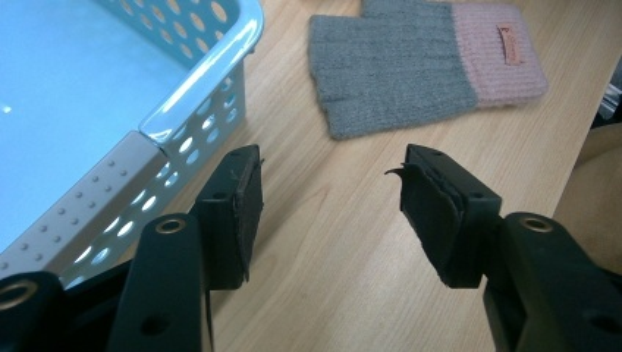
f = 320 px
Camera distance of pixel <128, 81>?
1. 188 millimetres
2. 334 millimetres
1. 188 millimetres

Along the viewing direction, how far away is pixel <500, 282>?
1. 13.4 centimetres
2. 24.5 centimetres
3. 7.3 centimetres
3. 7.3 centimetres

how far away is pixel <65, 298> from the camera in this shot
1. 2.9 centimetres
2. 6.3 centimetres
2. 6.3 centimetres

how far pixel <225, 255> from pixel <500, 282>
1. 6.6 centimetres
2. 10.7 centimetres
1. 6.6 centimetres

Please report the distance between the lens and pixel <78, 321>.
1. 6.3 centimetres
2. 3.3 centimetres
1. 6.3 centimetres

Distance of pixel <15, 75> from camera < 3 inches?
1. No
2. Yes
1. No

